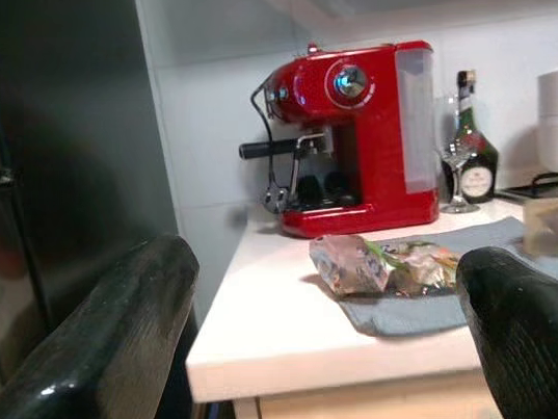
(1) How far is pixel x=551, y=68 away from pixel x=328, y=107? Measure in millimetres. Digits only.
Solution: 552
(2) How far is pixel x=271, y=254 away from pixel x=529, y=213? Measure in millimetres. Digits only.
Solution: 335
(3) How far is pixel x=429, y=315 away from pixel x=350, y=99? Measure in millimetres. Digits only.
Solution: 390
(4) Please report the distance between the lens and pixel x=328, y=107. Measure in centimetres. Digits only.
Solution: 63.2
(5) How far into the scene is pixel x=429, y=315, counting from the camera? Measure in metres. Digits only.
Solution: 0.323
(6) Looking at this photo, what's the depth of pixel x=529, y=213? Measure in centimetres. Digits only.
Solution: 41.1
